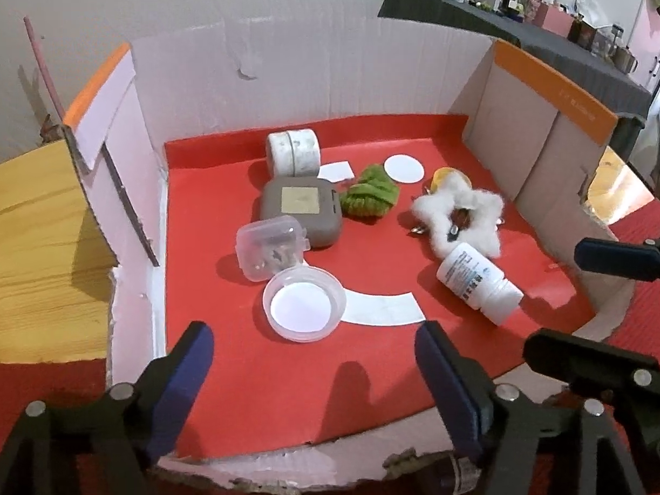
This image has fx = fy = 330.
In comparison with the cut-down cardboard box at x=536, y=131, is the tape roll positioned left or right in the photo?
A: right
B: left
B: left
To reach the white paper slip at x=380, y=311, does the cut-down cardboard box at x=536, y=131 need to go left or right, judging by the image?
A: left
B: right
A: left
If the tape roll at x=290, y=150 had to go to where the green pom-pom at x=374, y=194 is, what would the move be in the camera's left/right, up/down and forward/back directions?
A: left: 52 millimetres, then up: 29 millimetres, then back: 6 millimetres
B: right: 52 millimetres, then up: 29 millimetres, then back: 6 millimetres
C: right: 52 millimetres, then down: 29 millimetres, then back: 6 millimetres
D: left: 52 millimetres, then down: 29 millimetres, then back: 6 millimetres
C: right: 52 millimetres, then down: 29 millimetres, then back: 6 millimetres
